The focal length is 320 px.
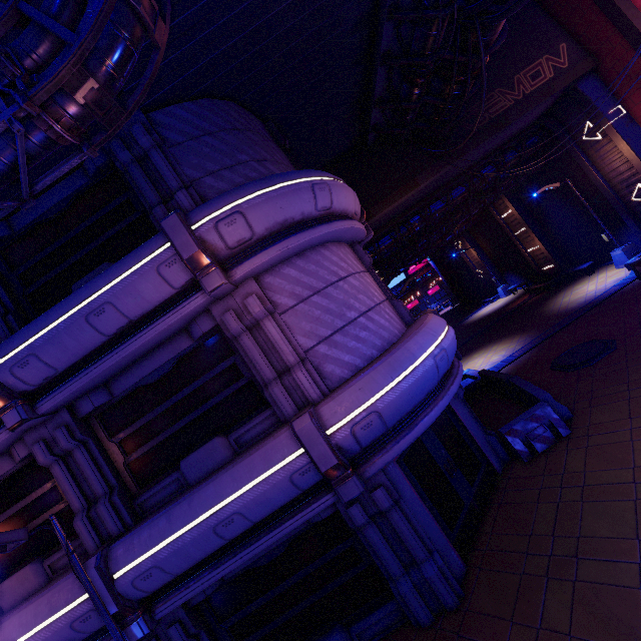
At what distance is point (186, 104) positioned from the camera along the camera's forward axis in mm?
7832

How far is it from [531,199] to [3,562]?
30384 mm

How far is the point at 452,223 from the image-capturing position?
19.9 metres

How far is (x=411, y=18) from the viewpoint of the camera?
898cm

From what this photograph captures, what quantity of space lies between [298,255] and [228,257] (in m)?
1.68

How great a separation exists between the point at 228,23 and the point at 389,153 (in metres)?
9.72

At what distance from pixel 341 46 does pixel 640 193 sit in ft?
53.4

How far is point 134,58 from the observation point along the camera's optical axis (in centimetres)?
464

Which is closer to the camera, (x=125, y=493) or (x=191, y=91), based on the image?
(x=125, y=493)

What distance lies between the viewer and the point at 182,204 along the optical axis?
23.0 ft

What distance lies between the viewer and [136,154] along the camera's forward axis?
24.0 ft

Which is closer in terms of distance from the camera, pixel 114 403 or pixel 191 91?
pixel 114 403

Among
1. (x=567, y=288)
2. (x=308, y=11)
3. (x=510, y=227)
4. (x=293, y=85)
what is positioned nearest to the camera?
(x=308, y=11)

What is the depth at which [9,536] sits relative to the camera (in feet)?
16.9

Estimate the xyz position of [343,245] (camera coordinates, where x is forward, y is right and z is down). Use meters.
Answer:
(8.80, 0.62, -2.05)

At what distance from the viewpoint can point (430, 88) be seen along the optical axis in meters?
12.3

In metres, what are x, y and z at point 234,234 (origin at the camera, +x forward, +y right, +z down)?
(6.38, -1.71, -1.71)

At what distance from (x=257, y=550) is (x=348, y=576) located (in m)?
2.20

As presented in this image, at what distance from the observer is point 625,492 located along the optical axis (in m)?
6.18

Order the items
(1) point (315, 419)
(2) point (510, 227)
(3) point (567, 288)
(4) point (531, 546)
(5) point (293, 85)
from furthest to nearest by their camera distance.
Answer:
(2) point (510, 227) > (3) point (567, 288) > (5) point (293, 85) > (4) point (531, 546) > (1) point (315, 419)

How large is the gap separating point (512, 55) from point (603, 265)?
13.5 metres

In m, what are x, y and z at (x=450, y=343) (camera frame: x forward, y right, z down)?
(7.51, 3.04, 0.53)

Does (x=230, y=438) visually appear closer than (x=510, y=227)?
Yes
